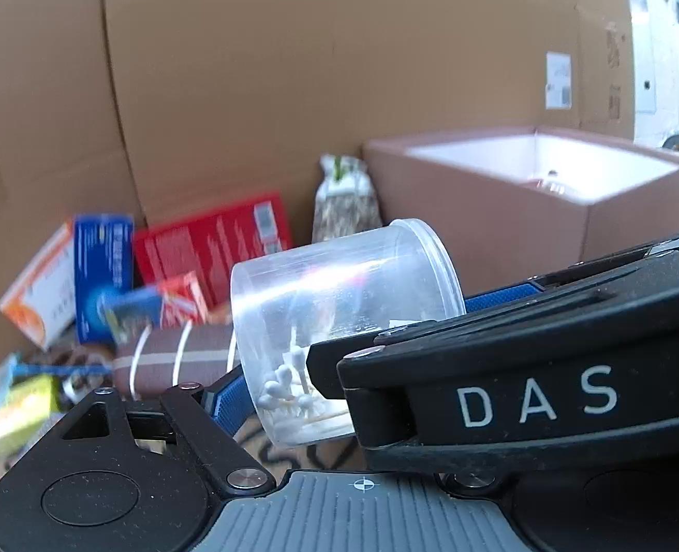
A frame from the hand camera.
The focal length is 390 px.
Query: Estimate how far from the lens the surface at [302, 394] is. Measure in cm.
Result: roughly 12.9 cm
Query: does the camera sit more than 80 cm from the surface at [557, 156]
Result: no
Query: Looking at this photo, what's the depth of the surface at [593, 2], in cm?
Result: roughly 46.7 cm
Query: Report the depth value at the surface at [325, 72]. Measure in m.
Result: roughly 0.346 m
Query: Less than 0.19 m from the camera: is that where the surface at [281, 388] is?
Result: yes
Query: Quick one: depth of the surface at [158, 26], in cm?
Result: roughly 26.3 cm
